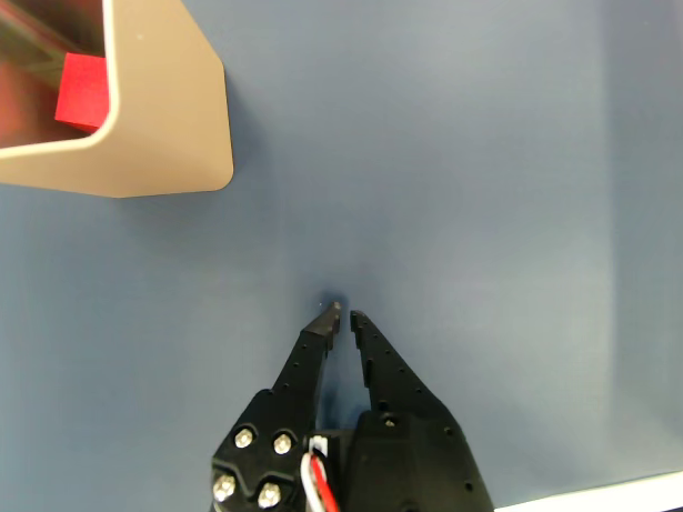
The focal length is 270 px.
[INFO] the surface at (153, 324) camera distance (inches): 5.9
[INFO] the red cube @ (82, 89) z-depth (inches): 4.4
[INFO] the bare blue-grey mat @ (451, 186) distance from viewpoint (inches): 6.1
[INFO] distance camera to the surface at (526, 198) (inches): 6.2
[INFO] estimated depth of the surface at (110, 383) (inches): 5.9
